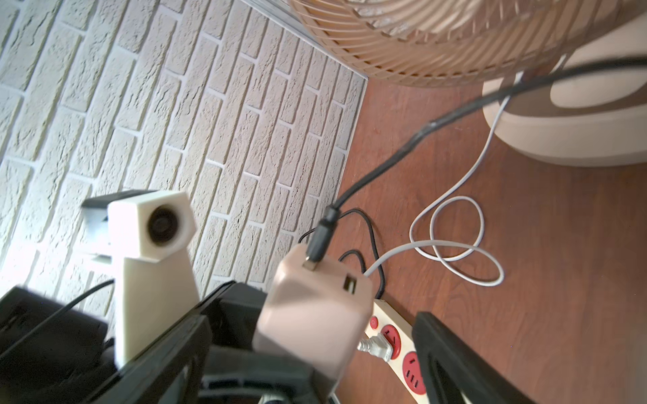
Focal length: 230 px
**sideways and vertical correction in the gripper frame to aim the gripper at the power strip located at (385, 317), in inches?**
right: 3.9; down: 7.5

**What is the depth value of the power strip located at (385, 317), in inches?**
12.4

